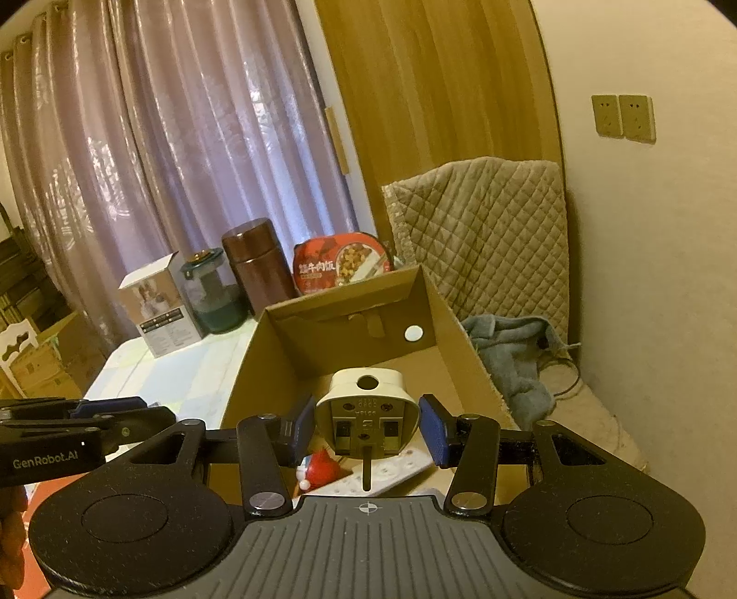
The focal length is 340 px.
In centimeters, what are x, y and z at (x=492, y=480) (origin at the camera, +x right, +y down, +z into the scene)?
(2.6, 3.4, 6.4)

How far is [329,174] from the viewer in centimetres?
140.3

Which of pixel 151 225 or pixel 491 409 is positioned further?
pixel 151 225

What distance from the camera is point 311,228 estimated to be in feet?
4.934

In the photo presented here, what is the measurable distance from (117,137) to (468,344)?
5.808 ft

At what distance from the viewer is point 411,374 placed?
44.7 cm

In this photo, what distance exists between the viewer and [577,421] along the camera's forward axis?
635 millimetres

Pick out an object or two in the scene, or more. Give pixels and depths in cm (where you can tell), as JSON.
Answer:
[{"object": "open box", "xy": [442, 318]}, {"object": "white plug", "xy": [366, 406], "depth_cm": 13.0}]

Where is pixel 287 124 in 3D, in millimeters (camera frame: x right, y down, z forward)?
(-345, -836, 1291)

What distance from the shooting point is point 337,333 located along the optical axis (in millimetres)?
455

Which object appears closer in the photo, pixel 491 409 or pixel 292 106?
pixel 491 409

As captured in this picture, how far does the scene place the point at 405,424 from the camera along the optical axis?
13.3 centimetres

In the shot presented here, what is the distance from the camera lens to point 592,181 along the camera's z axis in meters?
0.615

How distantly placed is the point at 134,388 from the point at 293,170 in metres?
1.117

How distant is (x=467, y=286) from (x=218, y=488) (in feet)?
2.120

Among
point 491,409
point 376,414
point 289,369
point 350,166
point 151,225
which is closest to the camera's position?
point 376,414

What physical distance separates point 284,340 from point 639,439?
0.853 m

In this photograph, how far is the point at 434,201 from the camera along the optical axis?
66.1 centimetres
